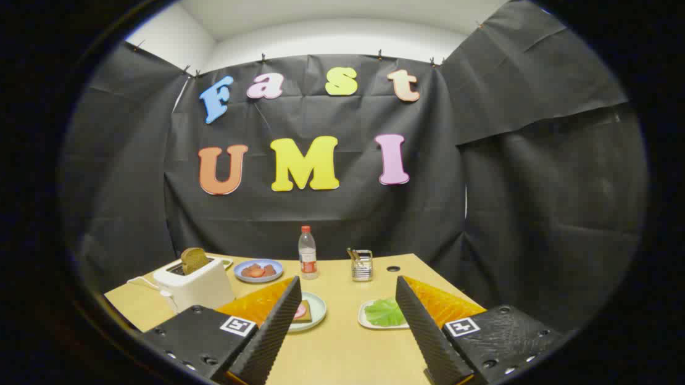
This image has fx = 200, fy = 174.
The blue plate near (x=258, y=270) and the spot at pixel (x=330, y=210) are 51 cm apart.
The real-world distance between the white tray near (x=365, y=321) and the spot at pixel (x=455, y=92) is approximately 136 cm.
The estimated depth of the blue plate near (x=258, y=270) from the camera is 67 cm.
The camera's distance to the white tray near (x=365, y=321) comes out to 39 cm.
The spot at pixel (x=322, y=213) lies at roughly 103 cm from the camera.
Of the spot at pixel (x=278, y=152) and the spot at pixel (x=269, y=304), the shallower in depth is the spot at pixel (x=269, y=304).
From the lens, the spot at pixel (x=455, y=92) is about 92 cm away.
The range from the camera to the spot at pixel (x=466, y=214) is 98 cm.
